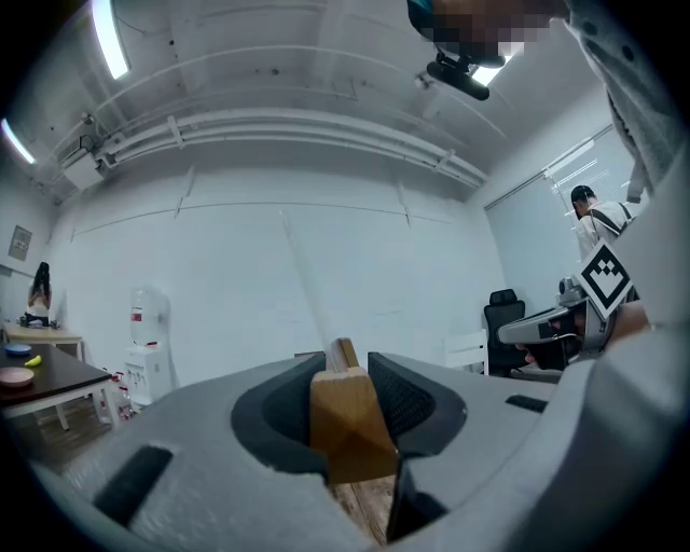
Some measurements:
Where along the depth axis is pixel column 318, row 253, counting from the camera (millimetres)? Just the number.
1425
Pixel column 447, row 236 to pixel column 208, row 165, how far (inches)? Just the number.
122.5
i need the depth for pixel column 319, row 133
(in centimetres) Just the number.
126.5
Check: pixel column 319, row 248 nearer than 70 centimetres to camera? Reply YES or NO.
NO.
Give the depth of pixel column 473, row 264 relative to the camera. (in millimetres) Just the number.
1995
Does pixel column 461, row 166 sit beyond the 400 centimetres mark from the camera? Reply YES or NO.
NO.
